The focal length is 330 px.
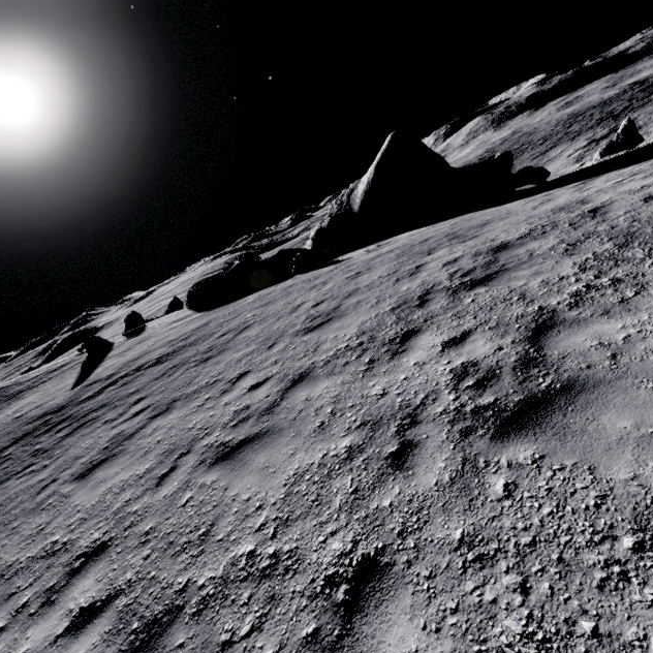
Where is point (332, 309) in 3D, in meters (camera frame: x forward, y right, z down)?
(9.45, 0.16, -0.48)

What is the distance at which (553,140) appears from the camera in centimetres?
4895

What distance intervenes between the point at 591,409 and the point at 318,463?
2964mm

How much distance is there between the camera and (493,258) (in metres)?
7.71

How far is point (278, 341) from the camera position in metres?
9.04

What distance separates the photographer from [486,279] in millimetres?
6874

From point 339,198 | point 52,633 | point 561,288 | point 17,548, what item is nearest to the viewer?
point 52,633

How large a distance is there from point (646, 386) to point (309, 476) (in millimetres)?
3578

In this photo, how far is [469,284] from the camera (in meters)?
6.99

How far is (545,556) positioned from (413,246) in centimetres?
1132

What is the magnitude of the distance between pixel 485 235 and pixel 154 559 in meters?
10.8

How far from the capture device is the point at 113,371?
15088 millimetres

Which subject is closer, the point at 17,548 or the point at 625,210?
the point at 17,548

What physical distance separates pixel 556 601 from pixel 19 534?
27.2 feet

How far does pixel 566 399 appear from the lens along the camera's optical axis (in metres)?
3.37

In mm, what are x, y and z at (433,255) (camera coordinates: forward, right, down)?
(10171, 3284, -2174)

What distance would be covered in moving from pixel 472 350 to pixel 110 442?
8.33 metres

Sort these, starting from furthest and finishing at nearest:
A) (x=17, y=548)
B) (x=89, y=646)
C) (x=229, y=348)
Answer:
1. (x=229, y=348)
2. (x=17, y=548)
3. (x=89, y=646)

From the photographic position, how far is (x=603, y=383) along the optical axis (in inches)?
131

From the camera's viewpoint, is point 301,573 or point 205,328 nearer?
point 301,573

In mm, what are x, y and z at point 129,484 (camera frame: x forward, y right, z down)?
(5812, -3464, 2772)

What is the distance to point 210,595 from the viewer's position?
3.22 meters

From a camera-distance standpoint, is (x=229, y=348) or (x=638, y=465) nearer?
(x=638, y=465)
